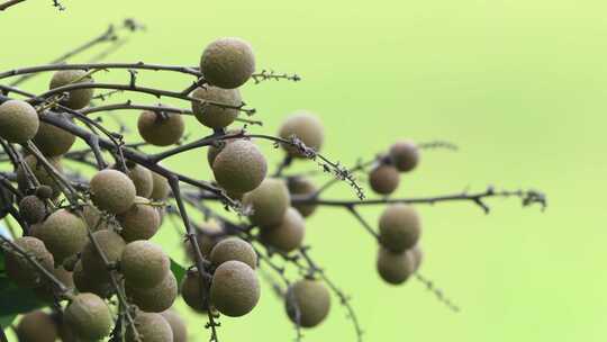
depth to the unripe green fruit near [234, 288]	828 mm.
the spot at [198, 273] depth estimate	850 mm.
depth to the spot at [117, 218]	822 mm.
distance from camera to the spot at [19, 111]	801 mm.
